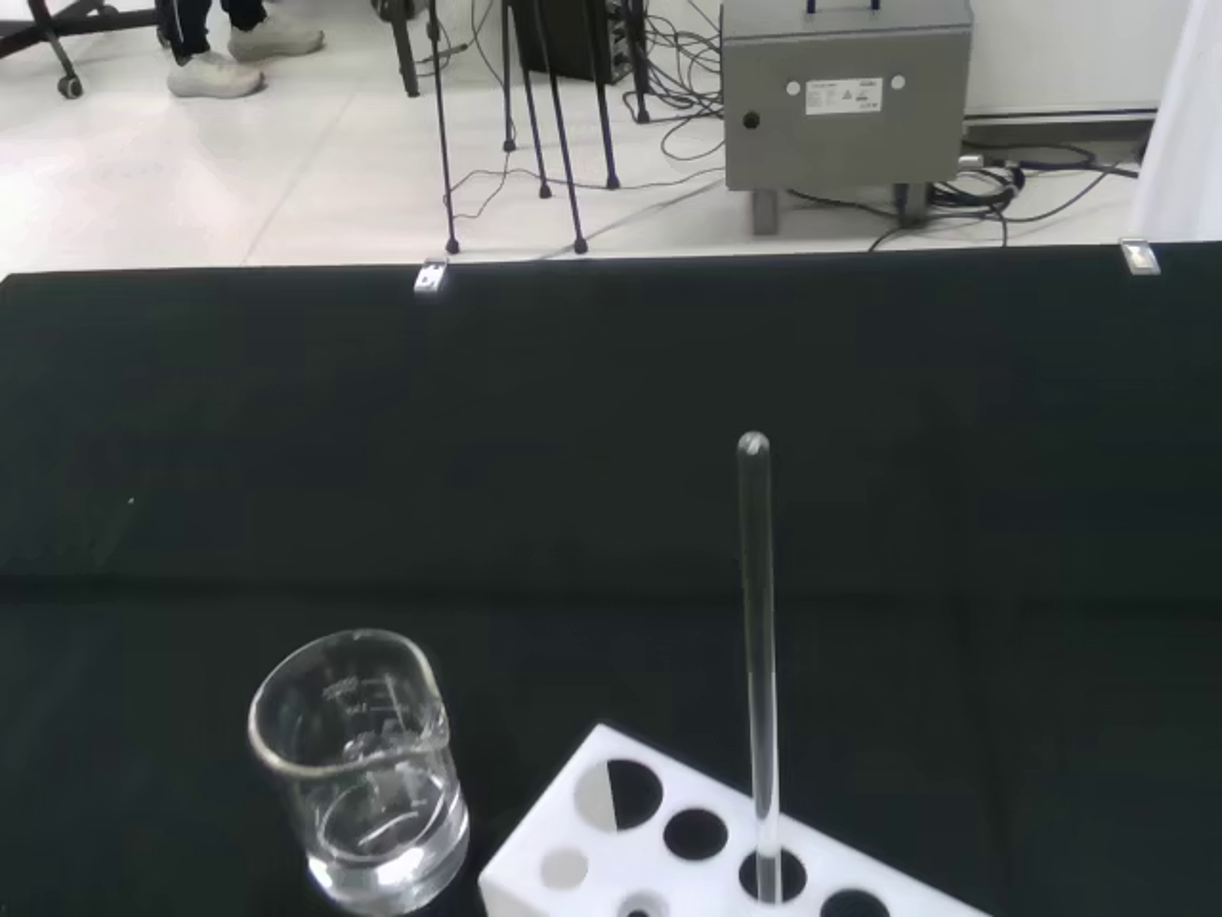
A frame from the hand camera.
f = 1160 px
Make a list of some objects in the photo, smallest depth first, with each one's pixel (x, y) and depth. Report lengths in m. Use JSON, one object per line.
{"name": "glass beaker", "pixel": [352, 726], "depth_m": 0.486}
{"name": "metal clip", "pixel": [1140, 258], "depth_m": 0.808}
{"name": "metal clip", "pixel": [430, 277], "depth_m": 0.871}
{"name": "gray metal box", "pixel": [844, 96], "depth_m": 2.150}
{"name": "white shoe", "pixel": [210, 75], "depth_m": 3.134}
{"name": "white shoe", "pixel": [277, 33], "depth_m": 3.319}

